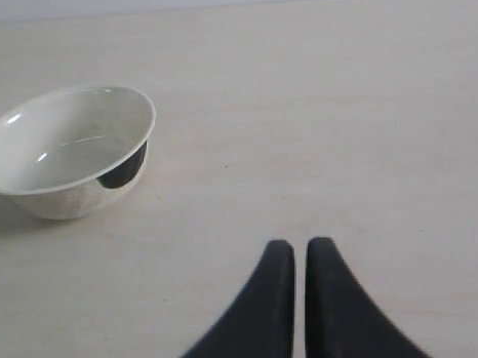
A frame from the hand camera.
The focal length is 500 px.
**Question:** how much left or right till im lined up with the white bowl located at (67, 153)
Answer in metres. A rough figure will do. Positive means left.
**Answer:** 0.19

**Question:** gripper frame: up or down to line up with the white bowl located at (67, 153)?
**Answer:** down

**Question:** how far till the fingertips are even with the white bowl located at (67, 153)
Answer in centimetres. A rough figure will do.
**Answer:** 28

